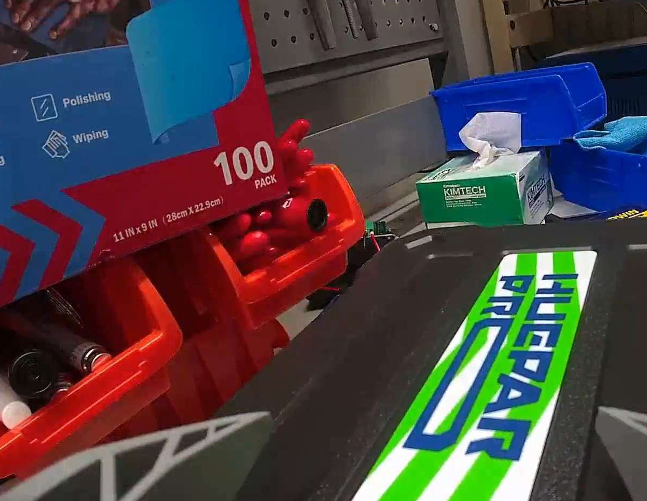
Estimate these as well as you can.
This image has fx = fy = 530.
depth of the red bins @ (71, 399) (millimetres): 234
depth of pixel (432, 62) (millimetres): 739
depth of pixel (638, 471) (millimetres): 80
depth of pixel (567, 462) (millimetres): 107
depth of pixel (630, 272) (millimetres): 178
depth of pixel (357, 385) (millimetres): 163
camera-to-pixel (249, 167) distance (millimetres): 290
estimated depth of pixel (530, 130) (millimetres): 565
